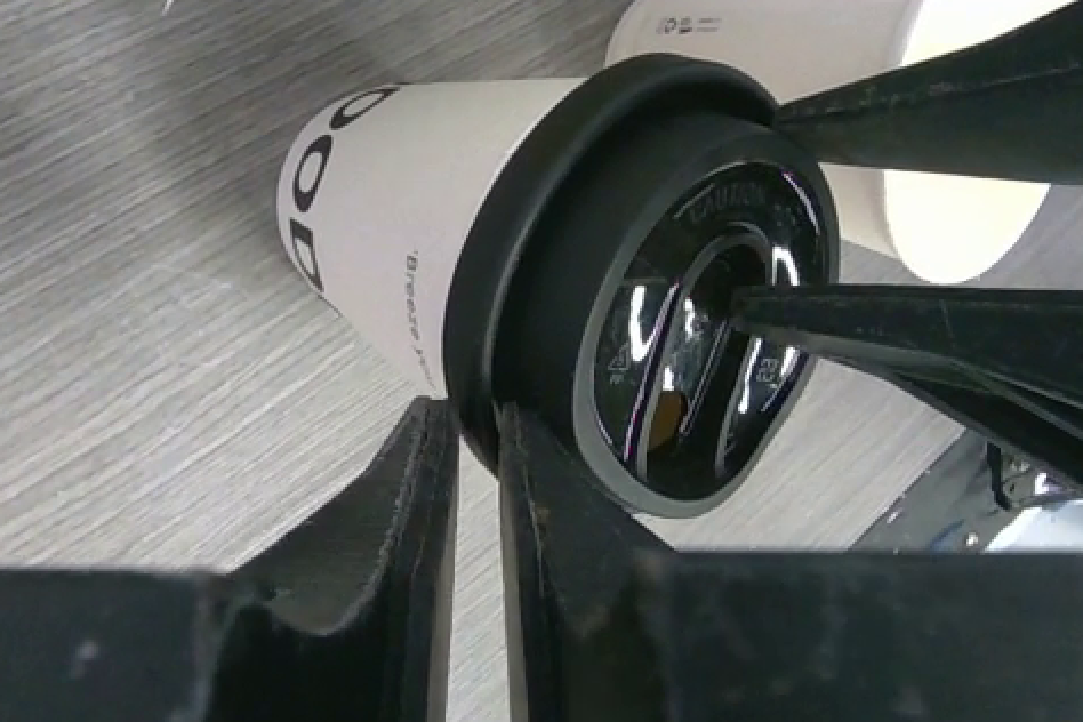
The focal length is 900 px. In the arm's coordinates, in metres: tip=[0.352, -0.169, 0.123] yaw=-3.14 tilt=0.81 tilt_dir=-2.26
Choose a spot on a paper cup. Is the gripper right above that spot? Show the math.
Paper cup: at (807, 26)
Where the gripper would land: (390, 364)
Offset right in the picture ≈ 0.115 m
Offset up in the picture ≈ 0.064 m
Picture right, in the arm's axes = (cos(yaw), sin(yaw)) = (cos(-3.14), sin(-3.14)) = (-1.000, -0.002)
Picture up, in the arm's axes = (-sin(yaw), cos(yaw)) = (0.002, -1.000)
Move = offset right × picture right + offset up × picture up = 0.115 × (-1.000, -0.002) + 0.064 × (0.002, -1.000) = (-0.115, -0.064) m
Target = tip + move = (0.352, -0.169) + (-0.115, -0.064) = (0.237, -0.233) m
Length of the move = √((-0.115)² + (-0.064)²) = 0.132 m
Lined up (within 0.02 m)? 0.132 ≥ 0.02, so no
